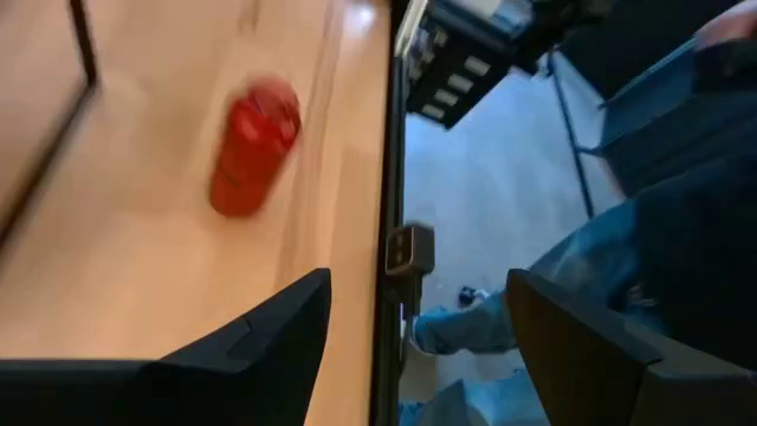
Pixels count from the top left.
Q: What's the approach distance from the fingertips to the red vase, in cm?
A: 16.2 centimetres
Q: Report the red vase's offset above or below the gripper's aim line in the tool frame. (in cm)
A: 1.1 centimetres up
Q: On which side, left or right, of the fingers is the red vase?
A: left
